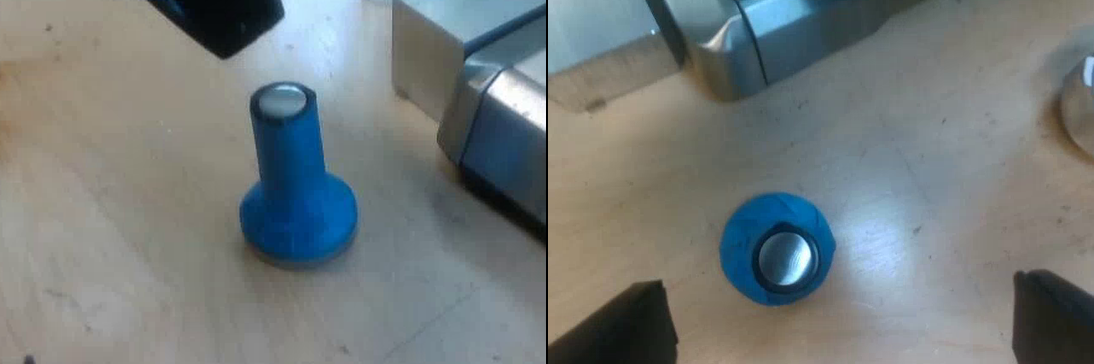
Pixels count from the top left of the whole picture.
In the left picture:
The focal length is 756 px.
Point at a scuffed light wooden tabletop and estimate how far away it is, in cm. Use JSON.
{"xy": [114, 272], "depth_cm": 32.3}
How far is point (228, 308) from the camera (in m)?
0.31
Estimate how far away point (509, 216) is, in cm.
33.1
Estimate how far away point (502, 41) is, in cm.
32.8
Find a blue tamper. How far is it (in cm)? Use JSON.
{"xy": [296, 186], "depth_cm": 29.8}
